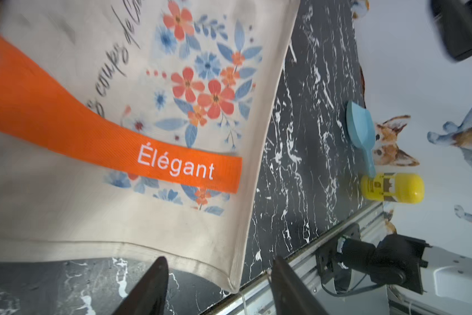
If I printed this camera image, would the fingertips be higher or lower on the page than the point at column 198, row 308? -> The fingertips are higher in the camera image.
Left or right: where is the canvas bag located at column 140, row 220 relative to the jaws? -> Pretty sure it's left.
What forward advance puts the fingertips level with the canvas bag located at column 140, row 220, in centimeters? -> Approximately 9.0 cm.
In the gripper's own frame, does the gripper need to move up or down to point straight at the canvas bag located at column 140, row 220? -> The gripper should go down.
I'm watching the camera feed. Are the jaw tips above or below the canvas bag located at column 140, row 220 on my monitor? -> In the picture, the jaw tips are below the canvas bag located at column 140, row 220.
